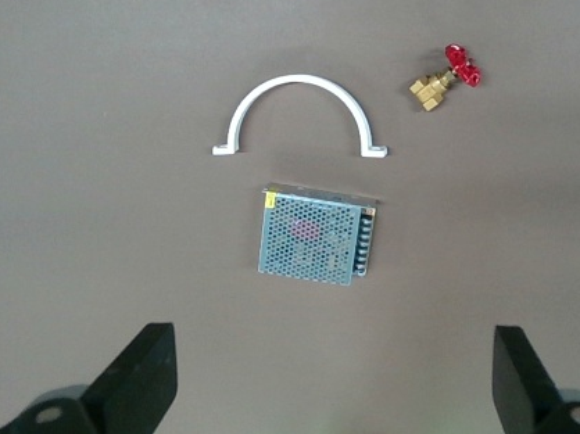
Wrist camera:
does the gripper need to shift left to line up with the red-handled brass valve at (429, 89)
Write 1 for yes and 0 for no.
0

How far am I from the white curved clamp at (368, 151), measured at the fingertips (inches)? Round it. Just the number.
18

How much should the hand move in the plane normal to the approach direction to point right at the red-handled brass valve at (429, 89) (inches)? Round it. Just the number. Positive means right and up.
(3, 4)

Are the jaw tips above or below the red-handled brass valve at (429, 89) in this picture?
below

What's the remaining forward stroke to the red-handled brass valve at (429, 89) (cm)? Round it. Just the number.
43

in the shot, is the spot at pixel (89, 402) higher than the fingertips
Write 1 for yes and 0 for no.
0

